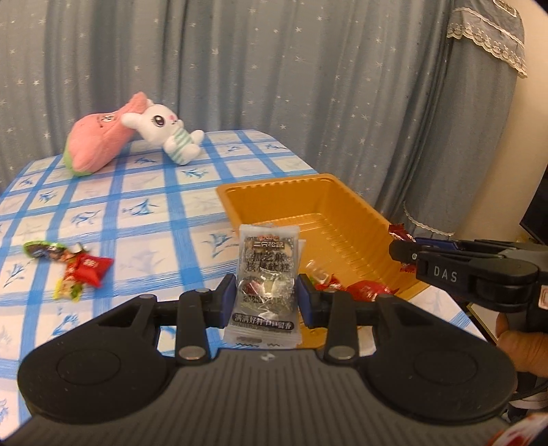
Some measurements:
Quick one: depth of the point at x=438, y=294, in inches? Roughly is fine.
The depth is 12in.
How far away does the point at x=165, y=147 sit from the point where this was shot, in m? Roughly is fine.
Its depth is about 0.50m.
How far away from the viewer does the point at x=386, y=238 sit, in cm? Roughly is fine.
Approximately 33cm.
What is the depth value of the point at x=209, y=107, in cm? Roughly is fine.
Somewhere near 72cm.
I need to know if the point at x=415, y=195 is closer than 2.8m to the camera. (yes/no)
Yes
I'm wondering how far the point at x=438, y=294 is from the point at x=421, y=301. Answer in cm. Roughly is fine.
Roughly 4cm in a straight line.
